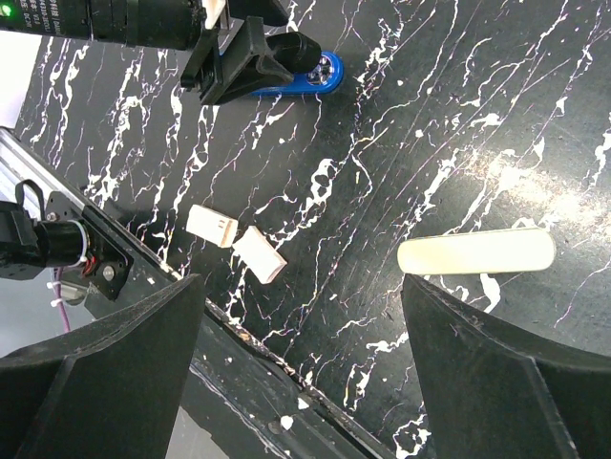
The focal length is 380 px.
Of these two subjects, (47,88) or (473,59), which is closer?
(473,59)

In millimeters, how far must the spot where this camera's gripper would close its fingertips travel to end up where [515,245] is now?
169

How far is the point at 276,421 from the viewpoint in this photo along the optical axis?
15.33 inches

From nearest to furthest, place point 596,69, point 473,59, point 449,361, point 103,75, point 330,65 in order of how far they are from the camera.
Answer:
point 449,361 → point 596,69 → point 473,59 → point 330,65 → point 103,75

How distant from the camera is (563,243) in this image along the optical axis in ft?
0.896

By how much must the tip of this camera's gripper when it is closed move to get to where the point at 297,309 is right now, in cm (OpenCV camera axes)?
(-0.7, 5.6, 22.6)

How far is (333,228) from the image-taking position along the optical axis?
14.05 inches

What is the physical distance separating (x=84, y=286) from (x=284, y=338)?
334mm

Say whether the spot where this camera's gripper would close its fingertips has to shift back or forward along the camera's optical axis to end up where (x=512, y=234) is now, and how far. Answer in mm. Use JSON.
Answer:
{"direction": "forward", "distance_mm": 98}

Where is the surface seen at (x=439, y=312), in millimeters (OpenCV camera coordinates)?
(39, 23, 109)

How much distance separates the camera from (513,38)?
0.286m

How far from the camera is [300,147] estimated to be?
37.2cm

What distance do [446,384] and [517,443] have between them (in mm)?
35

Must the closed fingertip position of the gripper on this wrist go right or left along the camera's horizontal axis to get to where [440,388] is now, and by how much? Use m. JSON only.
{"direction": "right", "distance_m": 0.041}

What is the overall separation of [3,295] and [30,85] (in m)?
0.358

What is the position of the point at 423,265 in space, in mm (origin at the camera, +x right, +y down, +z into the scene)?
(88, 24, 280)

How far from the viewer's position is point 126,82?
48.6cm

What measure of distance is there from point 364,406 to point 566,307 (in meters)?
0.189

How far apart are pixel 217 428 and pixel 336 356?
18.2 cm

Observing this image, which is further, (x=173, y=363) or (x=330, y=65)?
(x=330, y=65)

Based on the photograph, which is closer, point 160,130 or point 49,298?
point 160,130

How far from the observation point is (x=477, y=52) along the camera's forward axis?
0.975 ft

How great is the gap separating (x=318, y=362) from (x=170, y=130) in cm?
31.9

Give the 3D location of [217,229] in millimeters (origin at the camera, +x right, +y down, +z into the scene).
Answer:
(-94, -5, 397)

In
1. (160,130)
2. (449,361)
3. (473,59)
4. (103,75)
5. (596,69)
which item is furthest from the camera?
(103,75)

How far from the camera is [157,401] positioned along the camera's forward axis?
4.07 inches

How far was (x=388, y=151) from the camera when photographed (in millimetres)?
332
